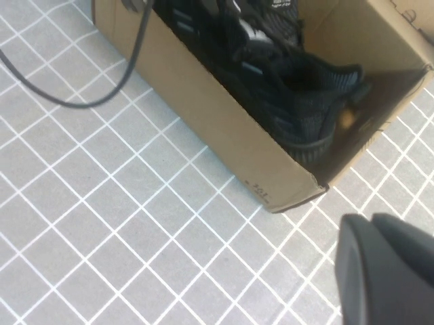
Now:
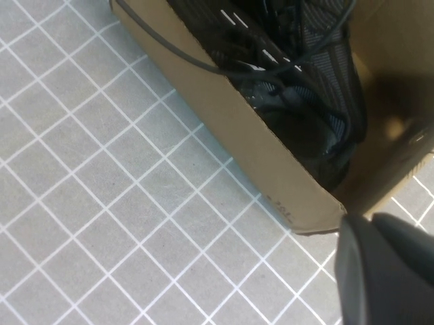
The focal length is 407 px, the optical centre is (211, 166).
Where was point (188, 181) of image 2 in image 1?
[158, 175]
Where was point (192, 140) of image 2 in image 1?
[162, 138]
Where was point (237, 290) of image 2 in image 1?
[203, 272]
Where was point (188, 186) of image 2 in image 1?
[159, 180]
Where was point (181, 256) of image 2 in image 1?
[152, 242]
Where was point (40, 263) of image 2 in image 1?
[20, 249]
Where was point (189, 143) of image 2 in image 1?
[159, 141]
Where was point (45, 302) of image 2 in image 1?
[26, 286]
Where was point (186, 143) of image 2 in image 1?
[156, 141]
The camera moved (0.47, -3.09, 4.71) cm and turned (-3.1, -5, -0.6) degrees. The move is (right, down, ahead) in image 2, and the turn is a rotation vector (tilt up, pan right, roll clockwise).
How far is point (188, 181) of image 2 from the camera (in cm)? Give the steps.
In image 1: (158, 175)
Lens distortion: small
Corrected for the turn = (158, 175) rotated by (3.1, 5, 0.6) degrees = (194, 153)
Parallax in y = 153 - 181 = -28 px
Pixels from centre = 153 - 166 = -13 px
Depth = (focal length * move down - pixels from centre * move ahead) / parallax = (407 * (-3.09) - (-13) * 4.71) / (-28) = (-1257.63 - (-61.23)) / (-28) = -1196.4 / (-28) = 42.7 cm
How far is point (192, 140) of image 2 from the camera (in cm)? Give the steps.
In image 1: (162, 138)
Lens distortion: small
Corrected for the turn = (162, 138) rotated by (3.1, 5, 0.6) degrees = (198, 116)
Parallax in y = 116 - 140 = -24 px
Pixels from centre = 116 - 166 = -50 px
Depth = (focal length * move down - pixels from centre * move ahead) / parallax = (407 * (-3.09) - (-50) * 4.71) / (-24) = (-1257.63 - (-235.5)) / (-24) = -1022.13 / (-24) = 42.6 cm
